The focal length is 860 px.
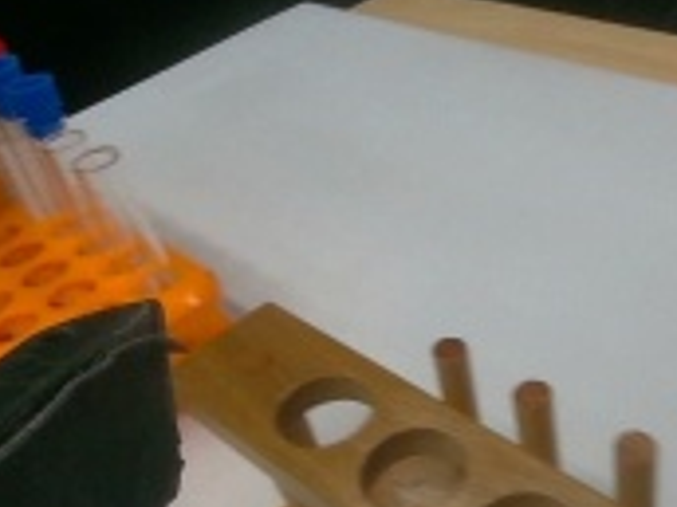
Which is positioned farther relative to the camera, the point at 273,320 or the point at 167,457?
the point at 273,320

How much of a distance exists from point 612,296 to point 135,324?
277 millimetres

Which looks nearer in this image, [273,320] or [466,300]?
[273,320]

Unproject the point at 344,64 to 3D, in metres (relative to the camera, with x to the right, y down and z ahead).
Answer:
(0.007, -0.123, 0.573)

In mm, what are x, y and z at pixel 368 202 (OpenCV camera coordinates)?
(16, -25, 430)

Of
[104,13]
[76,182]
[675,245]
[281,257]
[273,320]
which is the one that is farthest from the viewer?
[104,13]

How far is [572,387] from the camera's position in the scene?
297 millimetres

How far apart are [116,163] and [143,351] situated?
224 mm

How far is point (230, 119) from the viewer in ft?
1.785

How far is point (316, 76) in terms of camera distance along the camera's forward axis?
567mm

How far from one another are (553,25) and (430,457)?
1.587 feet

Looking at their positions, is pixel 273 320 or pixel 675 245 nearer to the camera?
pixel 273 320

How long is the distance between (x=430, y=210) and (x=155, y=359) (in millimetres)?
335

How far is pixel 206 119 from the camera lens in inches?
21.71

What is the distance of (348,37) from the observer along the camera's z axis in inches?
24.19

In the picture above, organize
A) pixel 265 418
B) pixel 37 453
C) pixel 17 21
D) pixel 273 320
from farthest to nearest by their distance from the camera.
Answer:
pixel 17 21
pixel 273 320
pixel 265 418
pixel 37 453

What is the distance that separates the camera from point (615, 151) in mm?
413

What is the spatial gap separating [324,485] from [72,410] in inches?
4.50

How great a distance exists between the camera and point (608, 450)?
270 mm

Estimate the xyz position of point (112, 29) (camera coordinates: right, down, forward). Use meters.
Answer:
(-0.286, -0.293, 1.208)

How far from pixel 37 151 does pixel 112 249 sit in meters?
0.043

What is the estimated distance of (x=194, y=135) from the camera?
538 mm

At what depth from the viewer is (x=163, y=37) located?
1.272 meters
